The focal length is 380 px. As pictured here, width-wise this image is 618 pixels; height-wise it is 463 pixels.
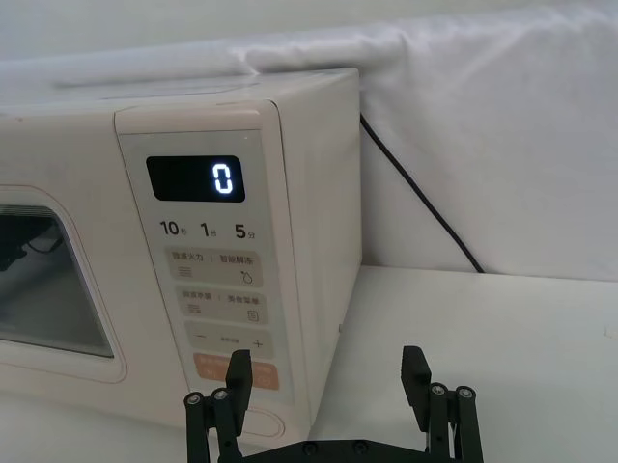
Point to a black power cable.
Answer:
[426, 204]

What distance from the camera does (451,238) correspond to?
47.6 centimetres

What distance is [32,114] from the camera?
202 millimetres

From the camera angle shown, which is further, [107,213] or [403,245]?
[403,245]

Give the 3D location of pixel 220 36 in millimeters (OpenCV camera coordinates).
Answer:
(-122, -276, 527)

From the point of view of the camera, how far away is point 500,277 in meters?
0.470

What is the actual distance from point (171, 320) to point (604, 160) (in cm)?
43.3

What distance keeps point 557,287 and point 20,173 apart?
52.0 centimetres

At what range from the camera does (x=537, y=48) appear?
35.8 centimetres

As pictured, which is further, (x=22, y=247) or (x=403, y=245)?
(x=403, y=245)

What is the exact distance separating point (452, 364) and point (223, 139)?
0.298m

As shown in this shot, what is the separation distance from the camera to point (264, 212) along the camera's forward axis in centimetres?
18.7

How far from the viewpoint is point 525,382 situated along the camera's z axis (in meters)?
0.327

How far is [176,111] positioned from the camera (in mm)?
179

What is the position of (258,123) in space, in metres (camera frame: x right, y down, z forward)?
(-0.022, -0.049, 0.169)

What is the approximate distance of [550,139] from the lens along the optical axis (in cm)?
38.8

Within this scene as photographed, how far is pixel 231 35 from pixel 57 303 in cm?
41.7

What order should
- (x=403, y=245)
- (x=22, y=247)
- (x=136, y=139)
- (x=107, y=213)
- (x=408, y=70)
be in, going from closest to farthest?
(x=136, y=139) → (x=107, y=213) → (x=22, y=247) → (x=408, y=70) → (x=403, y=245)
